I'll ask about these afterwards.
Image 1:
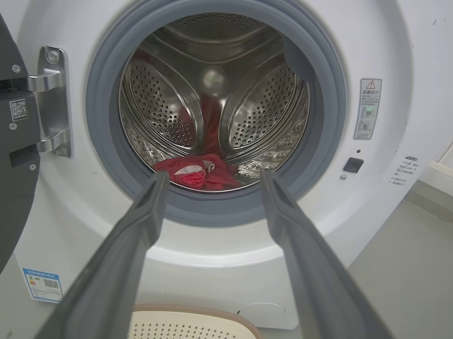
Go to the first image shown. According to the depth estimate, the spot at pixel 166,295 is 46.9 cm from the camera.
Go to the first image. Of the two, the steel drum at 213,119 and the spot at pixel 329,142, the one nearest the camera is the spot at pixel 329,142.
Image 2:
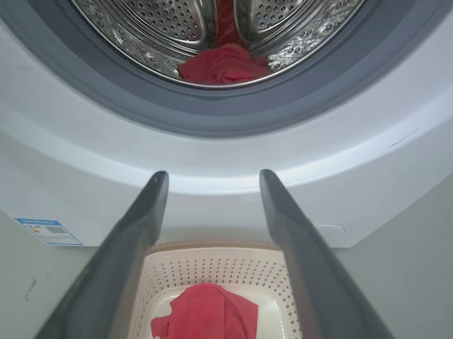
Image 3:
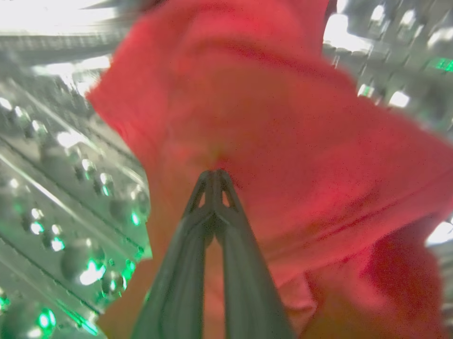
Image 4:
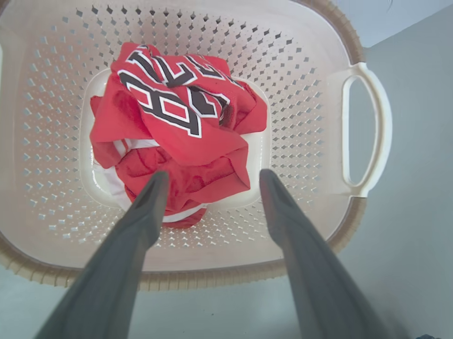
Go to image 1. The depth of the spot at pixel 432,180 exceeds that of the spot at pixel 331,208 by 114.8 cm.
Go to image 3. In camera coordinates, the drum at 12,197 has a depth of 13.9 cm.
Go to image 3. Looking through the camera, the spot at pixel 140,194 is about 16.6 cm away.
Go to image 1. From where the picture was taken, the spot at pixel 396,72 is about 27.2 cm away.
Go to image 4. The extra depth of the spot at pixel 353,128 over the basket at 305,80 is 10.8 cm.
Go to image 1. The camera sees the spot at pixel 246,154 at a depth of 75.0 cm.
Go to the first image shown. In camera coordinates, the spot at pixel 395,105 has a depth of 29.3 cm.
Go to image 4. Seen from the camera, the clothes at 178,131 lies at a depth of 19.1 cm.
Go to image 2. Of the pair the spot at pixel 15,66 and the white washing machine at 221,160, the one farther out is the white washing machine at 221,160.
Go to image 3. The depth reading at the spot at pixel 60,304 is 13.4 cm.
